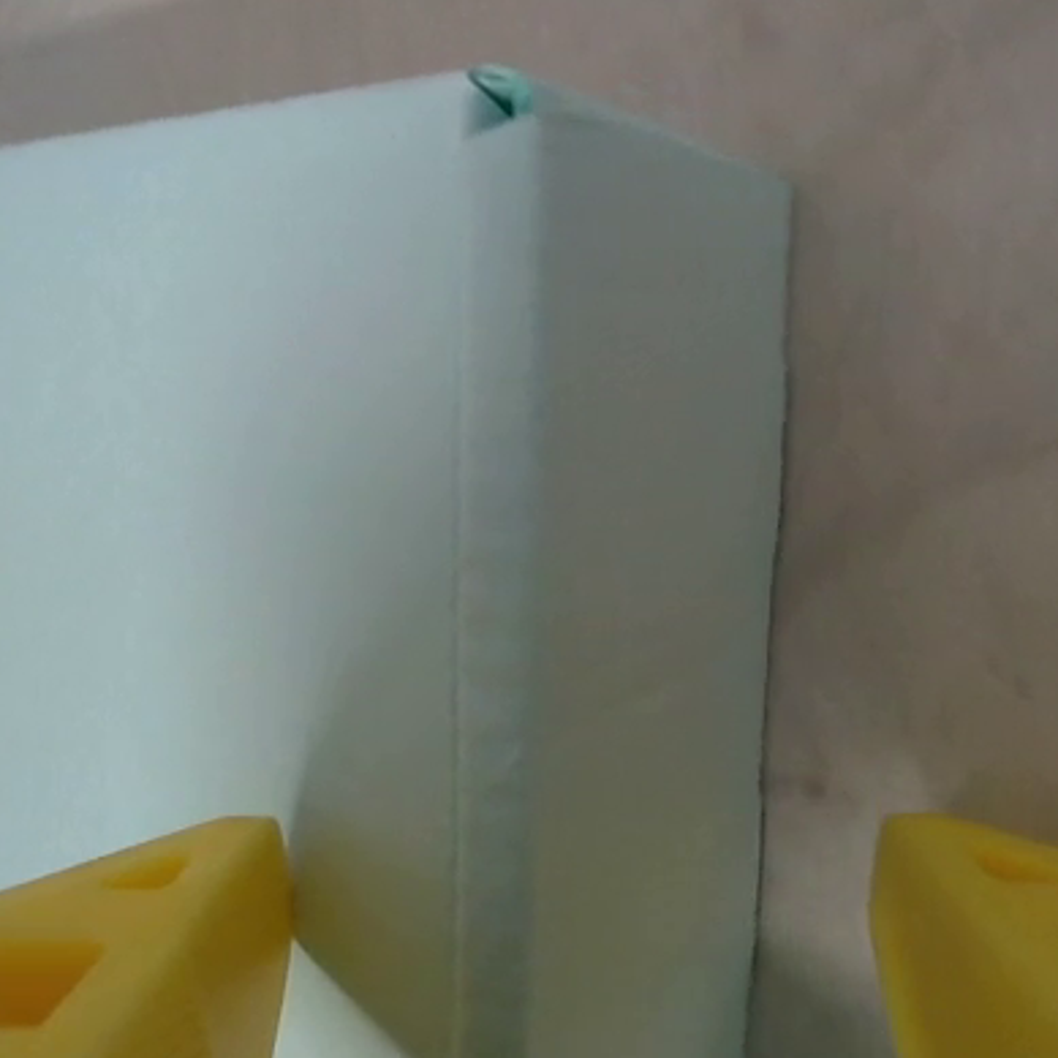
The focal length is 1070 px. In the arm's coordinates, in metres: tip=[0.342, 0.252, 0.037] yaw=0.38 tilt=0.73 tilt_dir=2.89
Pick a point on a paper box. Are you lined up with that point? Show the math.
Paper box: pixel (300, 463)
Going straight down, the gripper lands at: (581, 871)
Offset right in the image ≈ -0.020 m
Offset up in the image ≈ 0.035 m
Image right, in the arm's axes = (cos(yaw), sin(yaw)) = (cos(0.38), sin(0.38)) = (0.929, 0.371)
Image up, in the arm's axes = (-sin(yaw), cos(yaw)) = (-0.371, 0.929)
Move = offset right × image right + offset up × image up = -0.020 × (0.929, 0.371) + 0.035 × (-0.371, 0.929) = (-0.032, 0.025) m
Target = tip + move = (0.342, 0.252) + (-0.032, 0.025) = (0.310, 0.277) m
Distance to move = √((-0.032)² + 0.025²) = 0.041 m
Lined up (within 0.02 m)? 0.041 ≥ 0.02, so no
